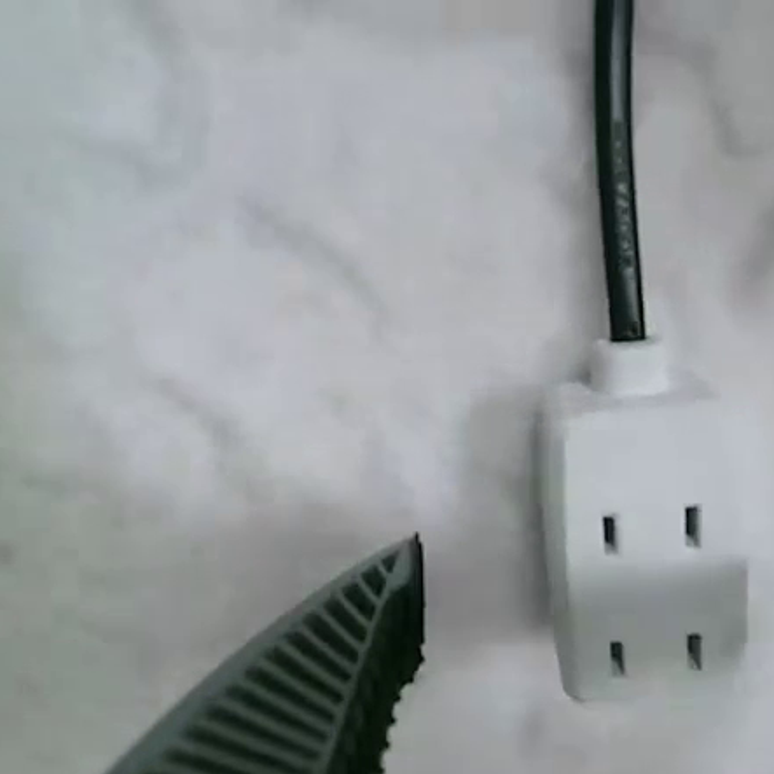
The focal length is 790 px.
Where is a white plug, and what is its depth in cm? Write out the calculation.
Location: (647, 568)
Edge pixels: (623, 342), (658, 676)
Size in pixels = √((658 - 623)² + (676 - 342)²) = 336 px
Real size ≈ 5.2 cm
Depth = focal length × real size / size in pixels = 790 × 5.2 / 336 = 12.2 cm
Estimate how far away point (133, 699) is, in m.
0.153
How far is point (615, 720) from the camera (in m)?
0.154
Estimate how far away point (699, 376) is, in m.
0.126
